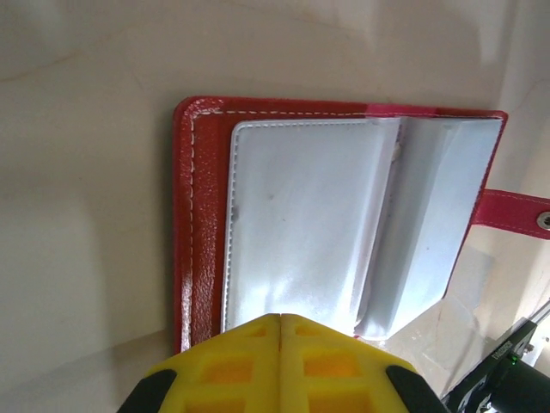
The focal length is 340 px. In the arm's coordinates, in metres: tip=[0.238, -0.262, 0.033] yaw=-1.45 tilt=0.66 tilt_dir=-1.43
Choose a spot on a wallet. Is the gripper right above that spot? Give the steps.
Wallet: pixel (329, 212)
Going straight down, the gripper lands at: (263, 314)
Error right in the picture ≈ 0.023 m
Error up in the picture ≈ 0.026 m
Picture right, in the arm's axes = (cos(yaw), sin(yaw)) = (cos(-1.45), sin(-1.45)) = (0.121, -0.993)
Picture up, in the arm's axes = (-sin(yaw), cos(yaw)) = (0.993, 0.121)
Move = error right * picture right + error up * picture up = 0.023 * (0.121, -0.993) + 0.026 * (0.993, 0.121) = (0.029, -0.020) m
Target = tip + move = (0.238, -0.262) + (0.029, -0.020) = (0.267, -0.282) m
Distance to move = sqrt(0.029^2 + (-0.020)^2) = 0.035 m
Lined up (within 0.02 m)? 0.035 >= 0.02, so no
